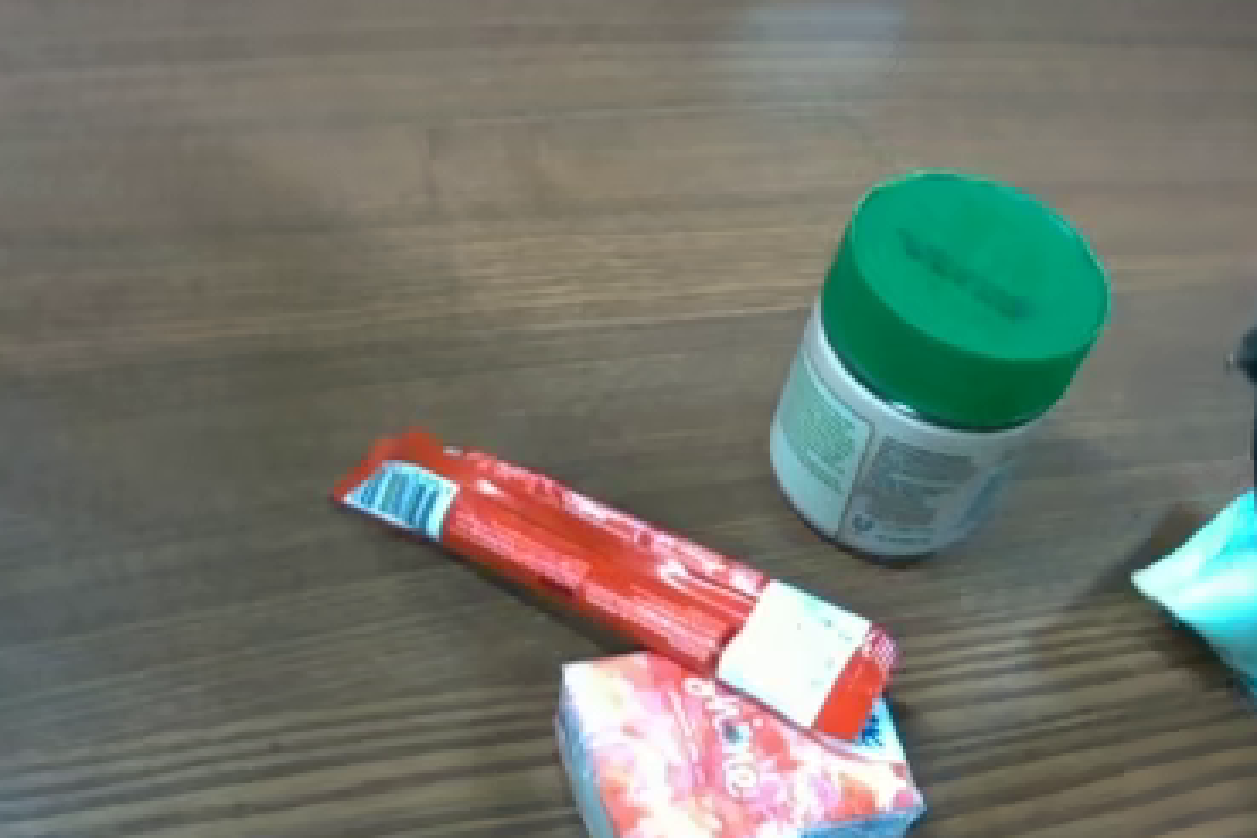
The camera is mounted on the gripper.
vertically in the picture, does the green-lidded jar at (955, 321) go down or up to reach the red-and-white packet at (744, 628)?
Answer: Down
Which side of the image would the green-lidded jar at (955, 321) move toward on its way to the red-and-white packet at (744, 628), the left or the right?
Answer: Left
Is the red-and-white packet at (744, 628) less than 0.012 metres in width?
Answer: No
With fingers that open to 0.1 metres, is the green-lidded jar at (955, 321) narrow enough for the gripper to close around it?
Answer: Yes
